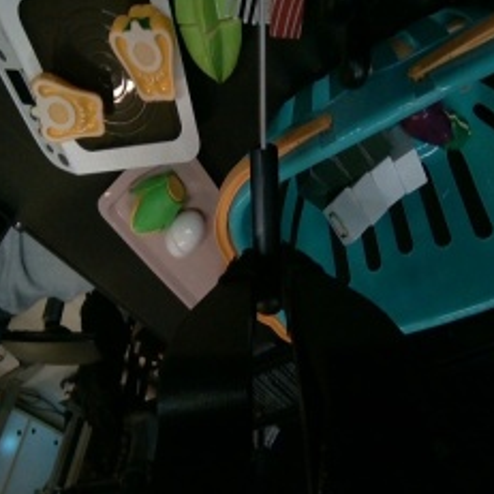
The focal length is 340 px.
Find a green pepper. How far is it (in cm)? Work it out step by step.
Location: (210, 31)
Edge pixels: (180, 28), (232, 14)
Size in pixels = √((232 − 180)² + (28 − 14)²) = 54 px
Real size ≈ 4.5 cm
Distance from the camera = focal length × real size ÷ size in pixels = 340 × 4.5 ÷ 54 = 28.3 cm
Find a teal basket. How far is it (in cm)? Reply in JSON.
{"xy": [452, 249], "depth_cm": 31.5}
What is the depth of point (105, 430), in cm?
171.8
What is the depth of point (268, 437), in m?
0.791
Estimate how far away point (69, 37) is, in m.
0.288
